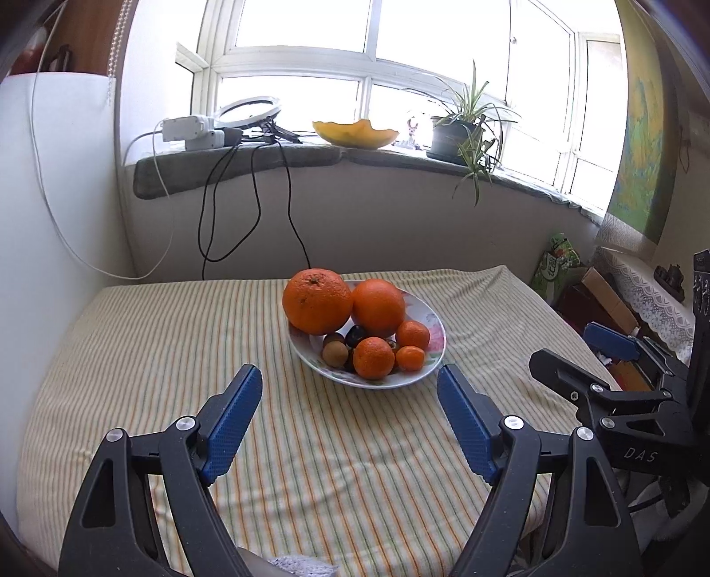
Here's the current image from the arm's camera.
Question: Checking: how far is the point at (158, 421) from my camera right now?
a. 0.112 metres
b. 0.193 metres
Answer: b

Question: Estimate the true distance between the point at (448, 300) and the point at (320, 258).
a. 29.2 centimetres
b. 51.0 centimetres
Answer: a

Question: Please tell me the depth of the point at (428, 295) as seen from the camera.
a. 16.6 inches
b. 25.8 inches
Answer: a

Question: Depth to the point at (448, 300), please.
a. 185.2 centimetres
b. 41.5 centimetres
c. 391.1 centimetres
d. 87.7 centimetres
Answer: b

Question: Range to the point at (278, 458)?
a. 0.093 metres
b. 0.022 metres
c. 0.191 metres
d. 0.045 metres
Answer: c

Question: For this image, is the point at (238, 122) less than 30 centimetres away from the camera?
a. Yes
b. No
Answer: b

